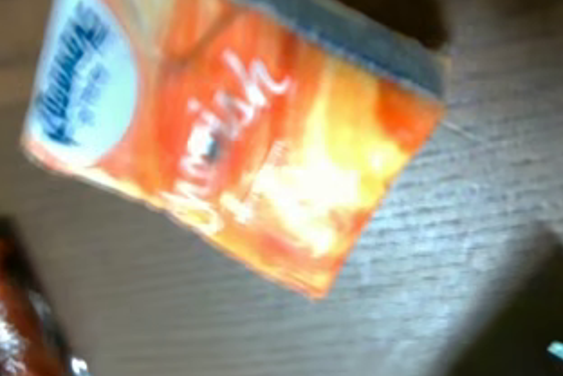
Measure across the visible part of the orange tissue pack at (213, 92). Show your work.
Actual size ≈ 6.3 cm
Endpoints: (50, 12), (392, 180)
Apparent size = √((392 - 50)² + (180 - 12)²) = 381 px
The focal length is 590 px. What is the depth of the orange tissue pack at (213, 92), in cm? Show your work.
Distance = focal length · actual size / apparent size = 590 · 6.3 / 381 = 9.8 cm
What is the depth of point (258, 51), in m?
0.088
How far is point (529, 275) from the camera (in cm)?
13.6
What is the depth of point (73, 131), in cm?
10.4
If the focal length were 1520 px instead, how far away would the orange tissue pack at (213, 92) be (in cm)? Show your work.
Distance = focal length · actual size / apparent size = 1520 · 6.3 / 381 = 25.1 cm
